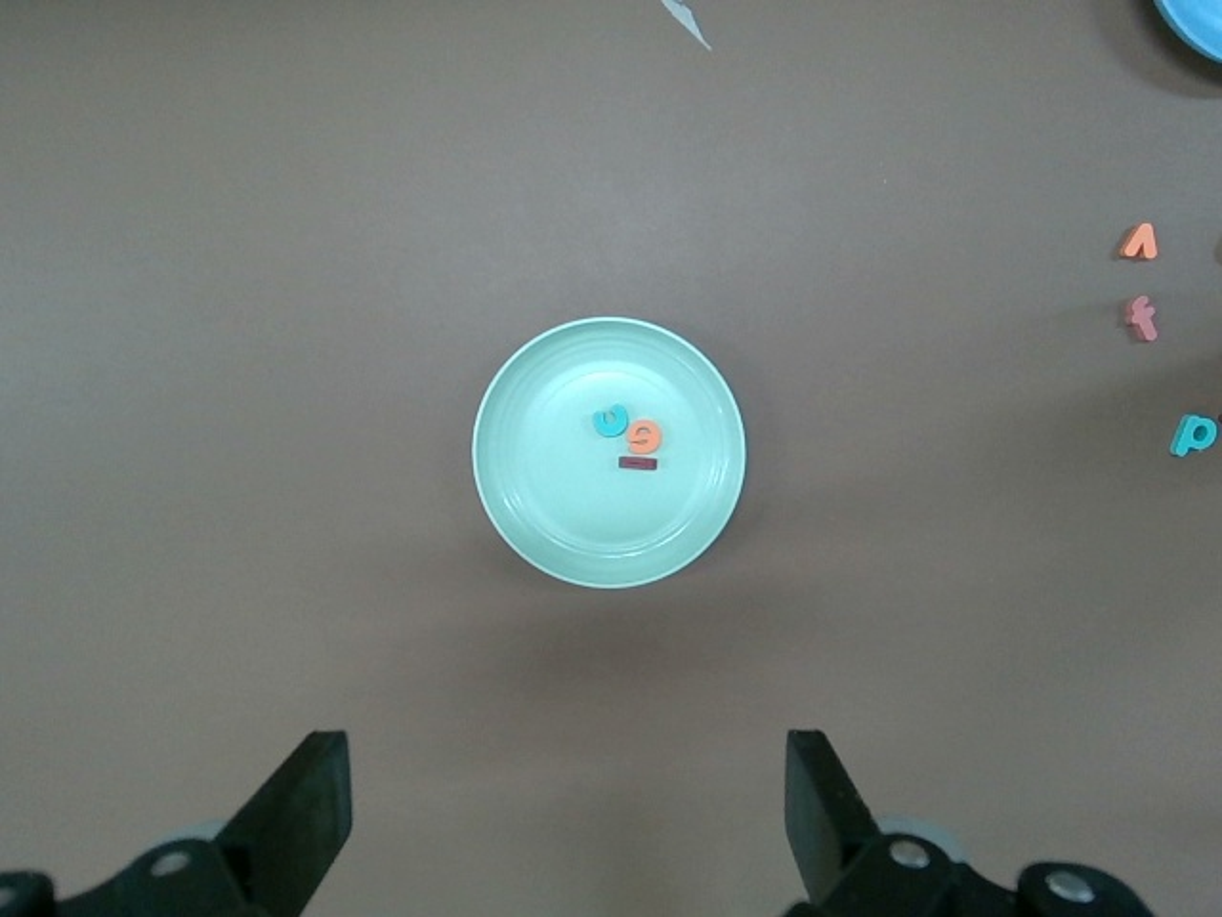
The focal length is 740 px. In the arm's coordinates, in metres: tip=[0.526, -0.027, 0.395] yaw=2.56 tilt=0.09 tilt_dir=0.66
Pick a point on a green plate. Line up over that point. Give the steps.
Green plate: at (600, 524)
Spot straight below the gripper: (618, 457)
Error right in the picture: about -0.015 m
Error up in the picture: about -0.050 m
Picture right, in the arm's axes = (cos(yaw), sin(yaw)) = (cos(2.56), sin(2.56)) = (-0.836, 0.549)
Picture up, in the arm's axes = (-sin(yaw), cos(yaw)) = (-0.549, -0.836)
Move = error right * picture right + error up * picture up = -0.015 * (-0.836, 0.549) + (-0.050) * (-0.549, -0.836) = (0.040, 0.034) m
New position = tip + move = (0.526, -0.027) + (0.040, 0.034) = (0.566, 0.007) m
Distance to move = sqrt(0.040^2 + 0.034^2) = 0.052 m
Lined up before moving (within 0.02 m)? 0.052 >= 0.02, so no
